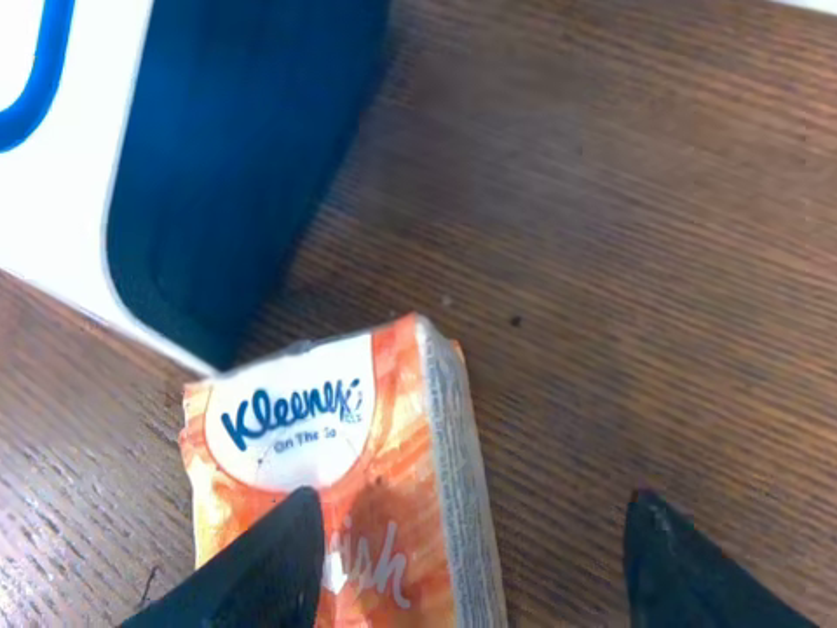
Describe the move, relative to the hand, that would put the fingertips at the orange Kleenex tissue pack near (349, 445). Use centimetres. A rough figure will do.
Left 2 cm / up 1 cm / forward 1 cm
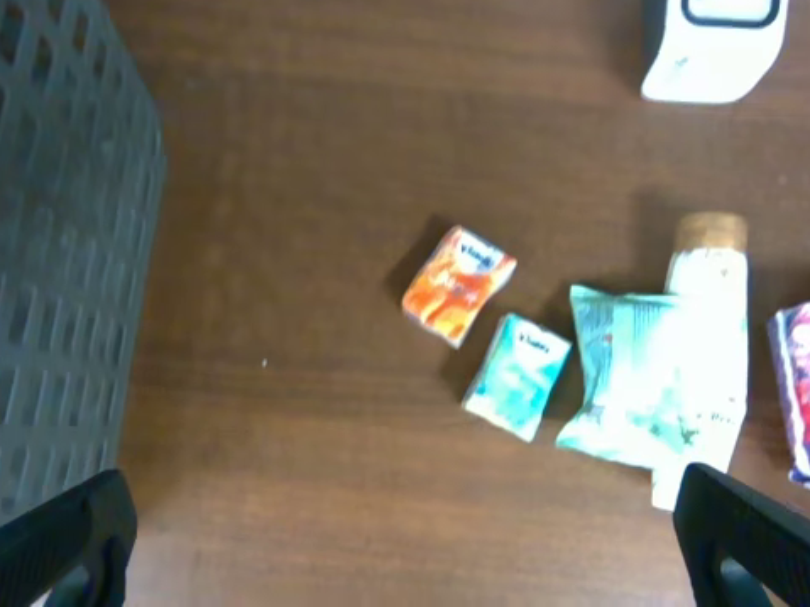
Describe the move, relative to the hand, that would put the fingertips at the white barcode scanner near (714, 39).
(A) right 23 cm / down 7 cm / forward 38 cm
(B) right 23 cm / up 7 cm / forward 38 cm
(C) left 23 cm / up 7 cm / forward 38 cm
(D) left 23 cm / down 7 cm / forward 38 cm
(B) right 23 cm / up 7 cm / forward 38 cm
